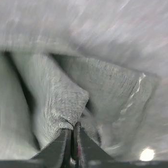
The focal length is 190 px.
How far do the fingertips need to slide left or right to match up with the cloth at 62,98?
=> left: 1.2 cm
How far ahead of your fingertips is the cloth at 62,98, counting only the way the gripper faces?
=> ~5.4 cm
